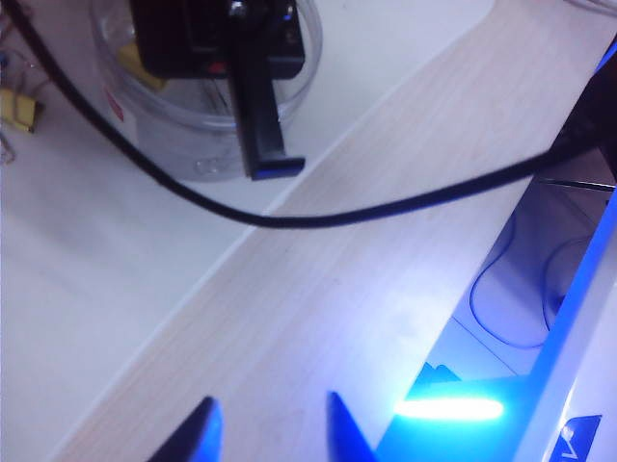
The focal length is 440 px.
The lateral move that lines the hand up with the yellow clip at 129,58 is 5.6 cm to the left.
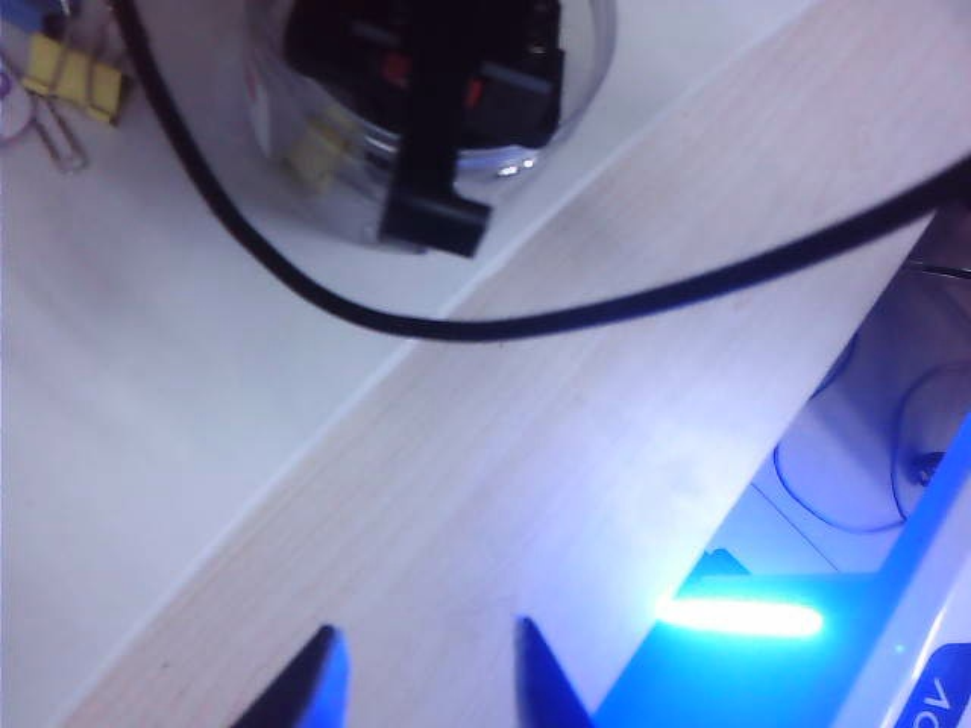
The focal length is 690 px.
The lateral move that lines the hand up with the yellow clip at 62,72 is 11.8 cm to the left.
